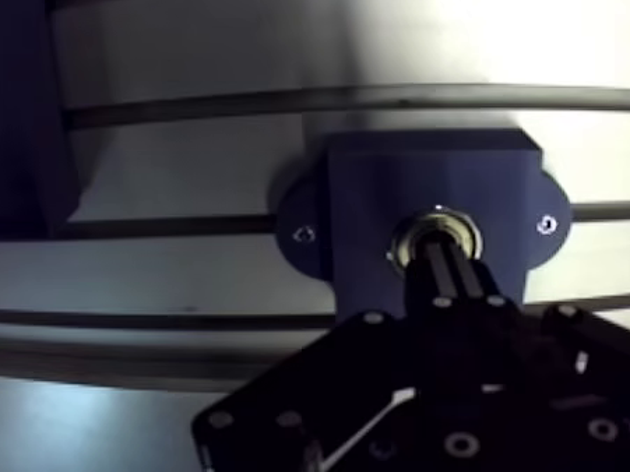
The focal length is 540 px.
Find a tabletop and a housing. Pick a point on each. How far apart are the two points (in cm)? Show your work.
Tabletop: pixel (458, 46), depth ≈ 18.4 cm
Housing: pixel (368, 192), depth ≈ 18.3 cm
Offset in the image plane ≈ 6.2 cm
Depth offset = 18.4 − 18.3 = 0.1 cm
Total distance = √(offset in the image plane² + depth offset²) = √(6.2² + 0.1²) = 6.2 cm
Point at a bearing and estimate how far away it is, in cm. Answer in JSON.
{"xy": [437, 217], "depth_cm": 18.2}
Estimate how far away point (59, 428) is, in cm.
25.8
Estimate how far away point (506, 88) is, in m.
0.20
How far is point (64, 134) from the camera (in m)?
0.19
